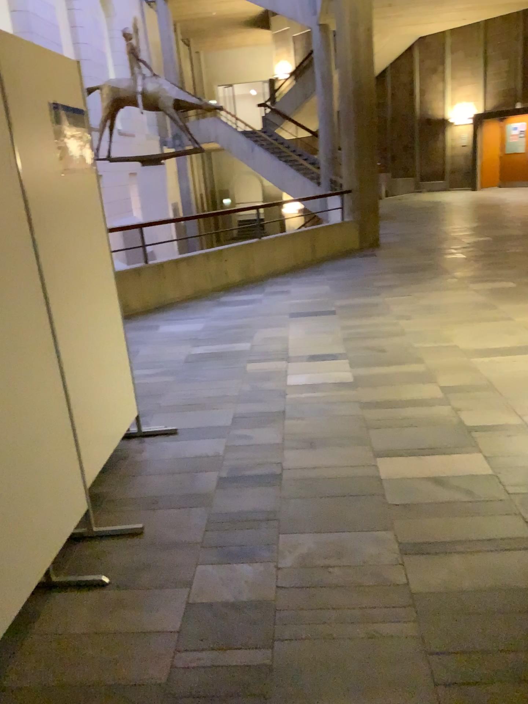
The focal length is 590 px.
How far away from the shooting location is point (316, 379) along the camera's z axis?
12.8 ft

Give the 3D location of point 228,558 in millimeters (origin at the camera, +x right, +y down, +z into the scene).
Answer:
(-130, 805, 2203)

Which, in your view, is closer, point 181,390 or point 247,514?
point 247,514

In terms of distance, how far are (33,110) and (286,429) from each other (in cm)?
197

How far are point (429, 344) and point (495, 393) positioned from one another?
99 centimetres

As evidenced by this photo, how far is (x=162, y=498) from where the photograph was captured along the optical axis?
2.65 meters

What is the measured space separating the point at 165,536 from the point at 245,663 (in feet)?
2.41

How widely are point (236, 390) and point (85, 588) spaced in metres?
1.91

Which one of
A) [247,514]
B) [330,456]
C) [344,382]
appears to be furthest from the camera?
[344,382]

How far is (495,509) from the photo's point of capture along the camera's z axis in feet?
7.70

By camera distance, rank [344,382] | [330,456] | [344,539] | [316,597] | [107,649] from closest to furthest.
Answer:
[107,649] → [316,597] → [344,539] → [330,456] → [344,382]

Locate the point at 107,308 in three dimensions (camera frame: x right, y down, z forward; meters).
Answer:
(-0.81, -0.19, 3.04)

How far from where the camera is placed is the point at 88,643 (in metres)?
1.85

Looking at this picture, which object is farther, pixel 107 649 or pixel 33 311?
pixel 33 311

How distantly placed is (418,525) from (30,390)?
1.54 meters

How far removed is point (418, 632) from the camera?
1.78 meters

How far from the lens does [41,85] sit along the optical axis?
7.73 feet

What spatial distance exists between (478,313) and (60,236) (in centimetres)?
364

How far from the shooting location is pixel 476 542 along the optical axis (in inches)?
85.1

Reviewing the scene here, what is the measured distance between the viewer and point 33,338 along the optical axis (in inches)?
81.1

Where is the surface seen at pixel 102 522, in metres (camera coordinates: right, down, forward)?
(-0.68, 0.75, 2.48)

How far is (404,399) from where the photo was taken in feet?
11.4

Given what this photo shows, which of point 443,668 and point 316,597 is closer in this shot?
point 443,668
